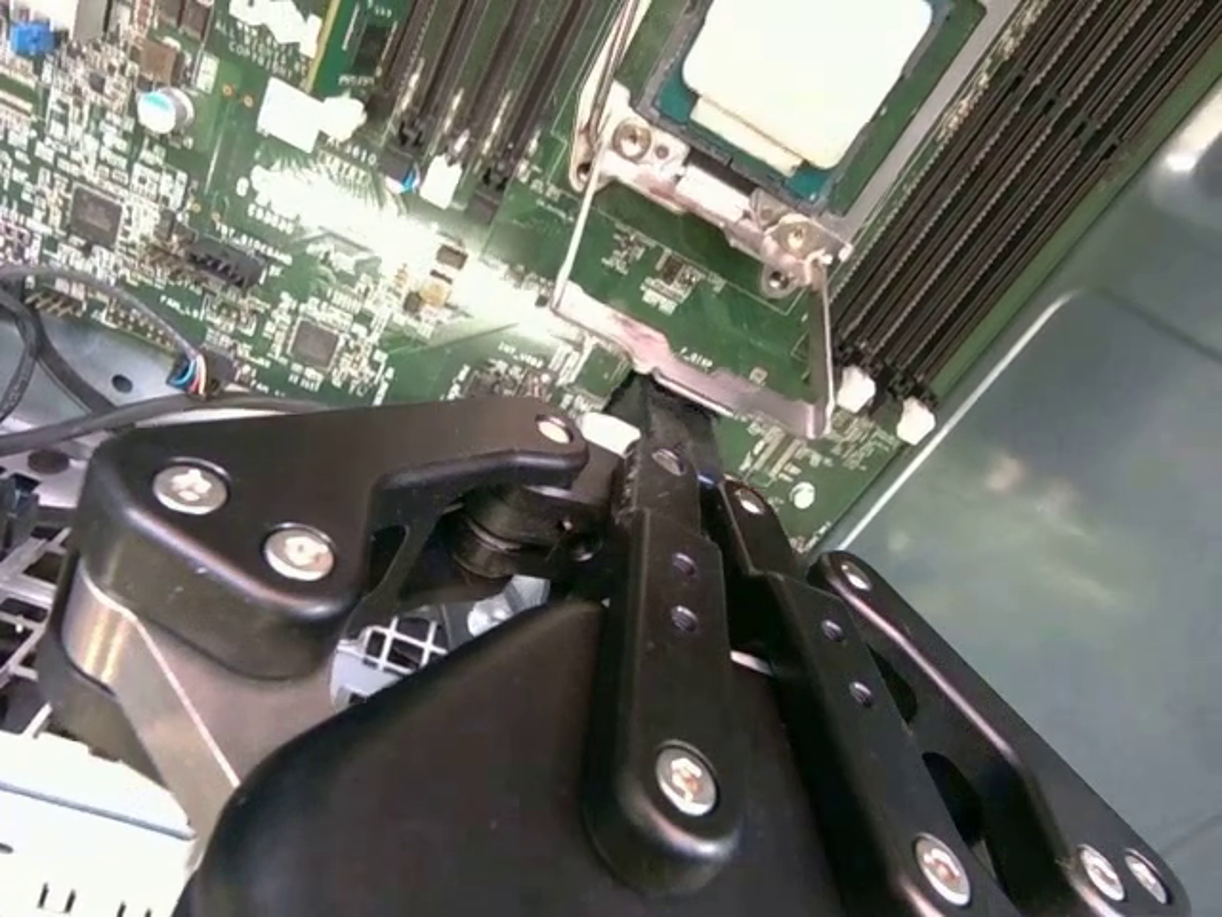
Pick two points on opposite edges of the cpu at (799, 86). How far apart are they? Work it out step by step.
Real size ≈ 4.5 cm
Opposite edges: (688, 86), (892, 86)
Size in pixels = 892 − 688 = 204 px
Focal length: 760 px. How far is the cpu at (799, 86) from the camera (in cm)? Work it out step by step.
Depth = focal length × real size / size in pixels = 760 × 4.5 / 204 = 16.8 cm
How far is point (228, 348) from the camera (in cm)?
20.3
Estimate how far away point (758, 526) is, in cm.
12.5
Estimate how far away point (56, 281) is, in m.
0.193
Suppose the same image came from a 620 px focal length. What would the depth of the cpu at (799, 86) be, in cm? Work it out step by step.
Depth = focal length × real size / size in pixels = 620 × 4.5 / 204 = 13.7 cm
